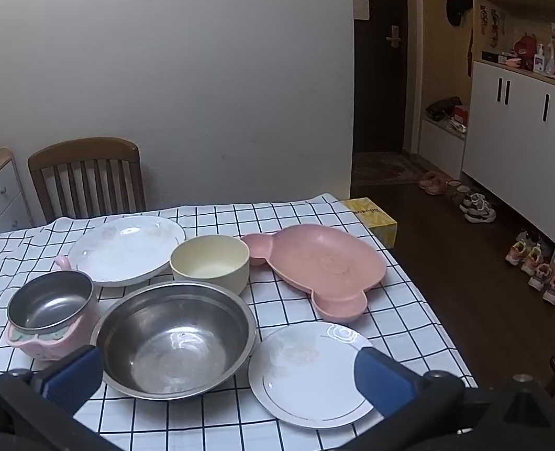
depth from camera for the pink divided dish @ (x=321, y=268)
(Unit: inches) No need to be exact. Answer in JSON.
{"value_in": 24}
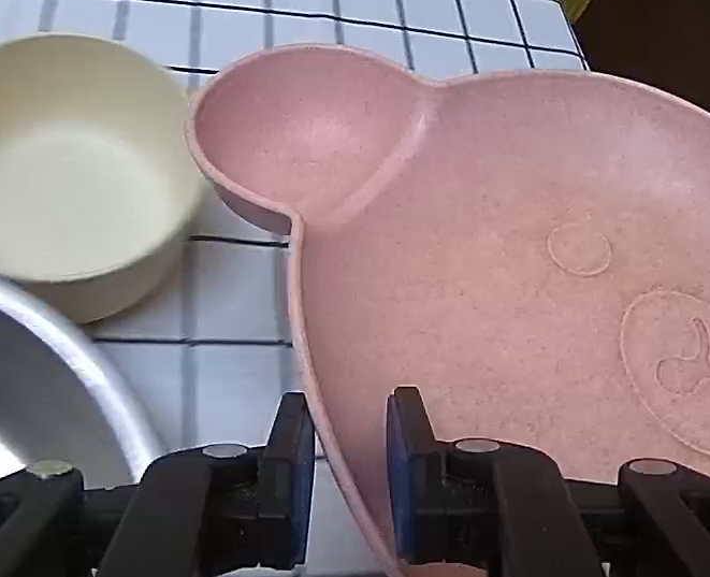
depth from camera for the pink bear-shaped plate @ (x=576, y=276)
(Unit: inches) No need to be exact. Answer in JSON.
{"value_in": 8}
